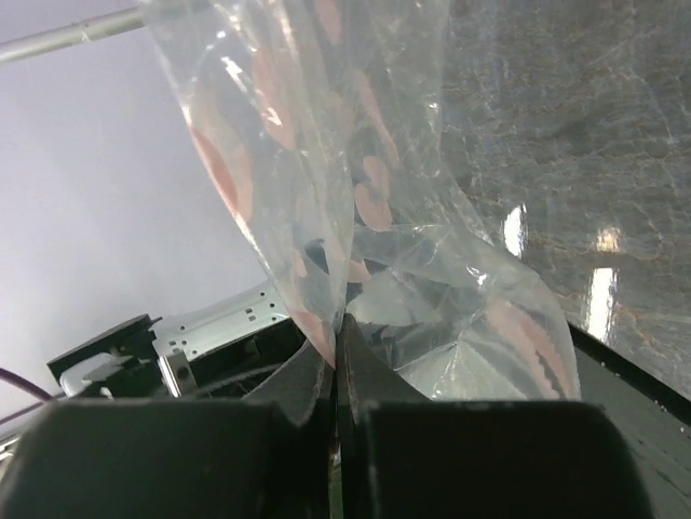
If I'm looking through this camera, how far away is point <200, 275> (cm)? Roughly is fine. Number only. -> 82
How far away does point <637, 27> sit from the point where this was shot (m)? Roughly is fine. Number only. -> 0.19
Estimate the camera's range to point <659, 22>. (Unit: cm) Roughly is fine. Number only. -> 18
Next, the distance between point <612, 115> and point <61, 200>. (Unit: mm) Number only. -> 750
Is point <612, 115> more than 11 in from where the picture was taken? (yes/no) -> no
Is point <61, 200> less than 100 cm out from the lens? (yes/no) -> yes
